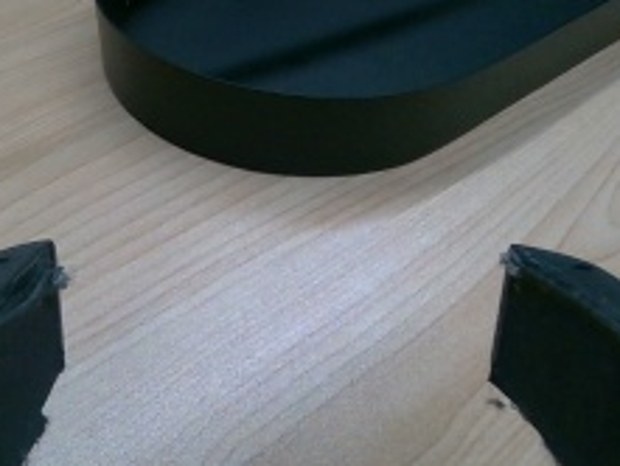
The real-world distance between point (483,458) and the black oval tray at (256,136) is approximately 4 inches.
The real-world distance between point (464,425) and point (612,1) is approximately 7 inches.
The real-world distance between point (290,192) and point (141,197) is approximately 2 inches.
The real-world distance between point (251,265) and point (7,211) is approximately 3 inches.
